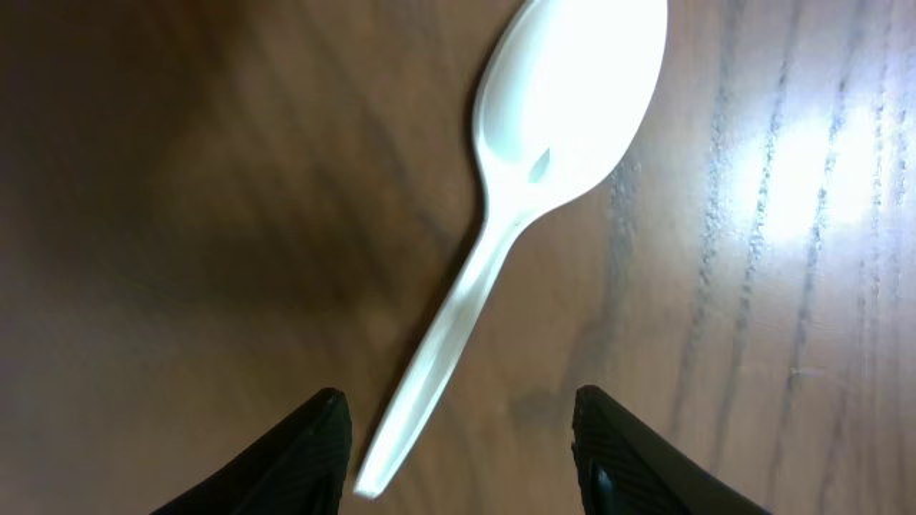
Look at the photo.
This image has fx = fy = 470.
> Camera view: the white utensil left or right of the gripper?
My answer: right.
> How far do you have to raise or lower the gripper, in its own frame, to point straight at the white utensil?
Go 6.3 centimetres up.
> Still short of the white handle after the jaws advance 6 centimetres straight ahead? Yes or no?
no
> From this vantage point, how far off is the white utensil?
Depth: 10.6 centimetres.
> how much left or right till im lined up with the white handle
0.9 centimetres left.
